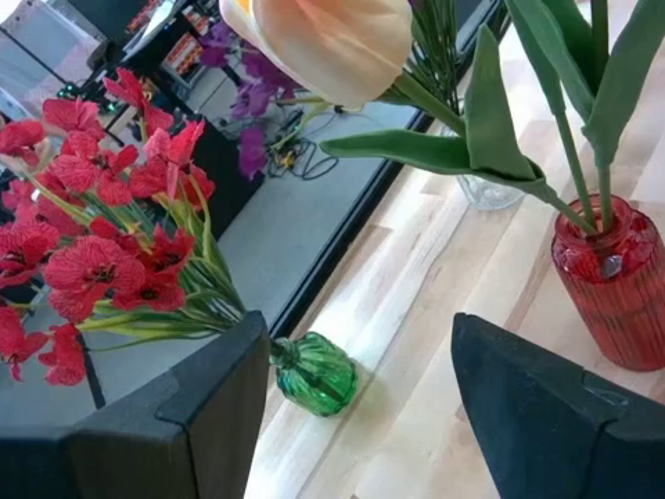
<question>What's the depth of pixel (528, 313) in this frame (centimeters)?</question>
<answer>Pixel (528, 313) sits about 36.8 cm away.</answer>
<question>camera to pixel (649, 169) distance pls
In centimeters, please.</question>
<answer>That's 37.8 cm.</answer>
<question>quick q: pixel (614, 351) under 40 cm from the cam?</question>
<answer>Yes.</answer>
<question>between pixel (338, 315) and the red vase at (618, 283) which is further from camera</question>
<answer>Probably pixel (338, 315).</answer>
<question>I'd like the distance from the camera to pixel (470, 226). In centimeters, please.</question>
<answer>Approximately 46.1 cm.</answer>
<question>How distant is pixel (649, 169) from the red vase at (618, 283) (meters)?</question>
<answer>Around 0.204 m.</answer>
